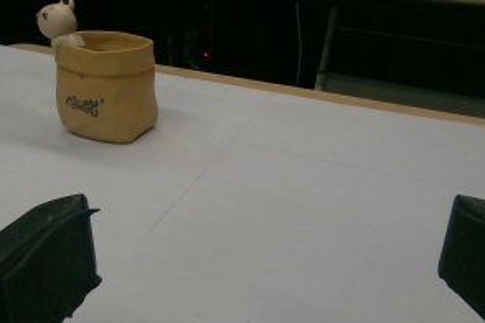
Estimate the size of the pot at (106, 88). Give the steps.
True size ≈ 7.8 cm
Opposite edges: (57, 90), (154, 84)
Size in the image = √((154 - 57)² + (90 - 84)²) = 97 px
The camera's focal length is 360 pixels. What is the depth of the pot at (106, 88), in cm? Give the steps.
Depth = focal length · true size / size in the image = 360 · 7.8 / 97 = 28.9 cm
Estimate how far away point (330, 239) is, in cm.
21.8
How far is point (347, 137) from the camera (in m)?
0.338
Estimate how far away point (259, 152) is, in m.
0.305
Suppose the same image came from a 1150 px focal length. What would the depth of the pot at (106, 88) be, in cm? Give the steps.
Depth = focal length · true size / size in the image = 1150 · 7.8 / 97 = 92.5 cm
